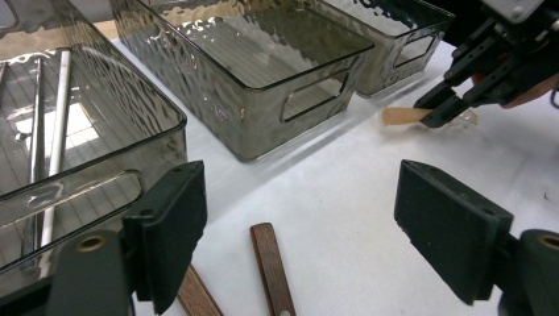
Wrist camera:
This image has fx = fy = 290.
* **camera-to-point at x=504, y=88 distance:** 24.5 cm
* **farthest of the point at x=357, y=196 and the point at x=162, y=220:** the point at x=357, y=196
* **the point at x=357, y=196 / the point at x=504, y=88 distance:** 15.9 cm
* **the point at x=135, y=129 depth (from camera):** 25.0 cm
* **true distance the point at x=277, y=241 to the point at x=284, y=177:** 5.9 cm
